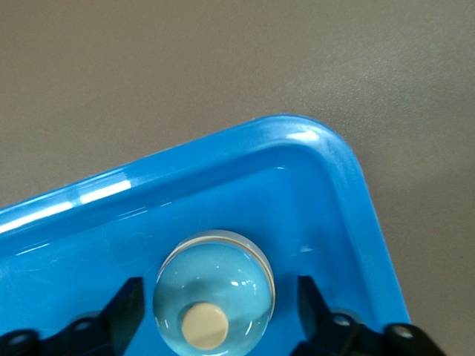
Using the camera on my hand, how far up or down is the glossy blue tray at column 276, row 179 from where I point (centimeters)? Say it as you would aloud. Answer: up six centimetres
